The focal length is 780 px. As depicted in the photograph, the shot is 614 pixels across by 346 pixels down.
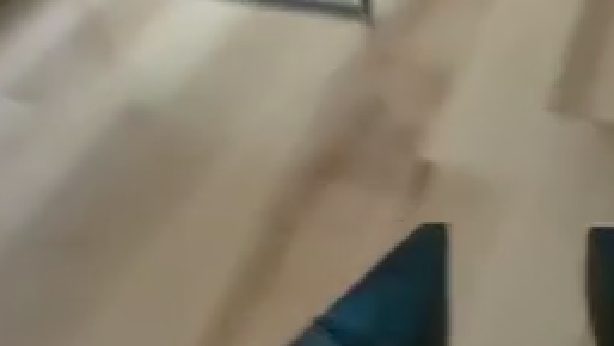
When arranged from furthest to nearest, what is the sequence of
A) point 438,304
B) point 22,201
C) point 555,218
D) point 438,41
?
1. point 438,41
2. point 22,201
3. point 555,218
4. point 438,304

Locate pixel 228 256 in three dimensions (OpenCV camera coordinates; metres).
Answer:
(-0.029, 0.032, 0.315)

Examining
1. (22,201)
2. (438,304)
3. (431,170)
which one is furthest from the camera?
(22,201)

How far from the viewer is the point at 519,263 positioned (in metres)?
0.286

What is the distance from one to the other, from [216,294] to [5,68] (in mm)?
202

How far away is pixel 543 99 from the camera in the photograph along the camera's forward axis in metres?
0.347

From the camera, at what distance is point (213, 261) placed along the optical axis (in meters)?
0.314

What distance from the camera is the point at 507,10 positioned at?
1.311ft

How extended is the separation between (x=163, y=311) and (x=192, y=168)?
0.074 m

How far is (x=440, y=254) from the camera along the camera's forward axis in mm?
94

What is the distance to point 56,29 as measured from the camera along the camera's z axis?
1.476 ft

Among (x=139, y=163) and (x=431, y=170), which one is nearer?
(x=431, y=170)

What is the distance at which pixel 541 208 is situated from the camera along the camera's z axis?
30.2 centimetres

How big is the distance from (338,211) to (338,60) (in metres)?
0.102

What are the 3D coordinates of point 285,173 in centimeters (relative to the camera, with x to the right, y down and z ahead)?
(-0.8, 0.0, 34.2)

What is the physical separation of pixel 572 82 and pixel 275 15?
167mm

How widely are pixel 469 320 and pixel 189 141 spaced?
15.8 centimetres

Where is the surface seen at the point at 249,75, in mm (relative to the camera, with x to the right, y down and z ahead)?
(-27, -49, 394)

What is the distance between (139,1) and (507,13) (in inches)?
8.22

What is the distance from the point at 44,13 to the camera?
1.522 ft

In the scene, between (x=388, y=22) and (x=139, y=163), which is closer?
(x=139, y=163)

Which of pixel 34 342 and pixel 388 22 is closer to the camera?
pixel 34 342

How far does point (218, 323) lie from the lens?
0.294 meters
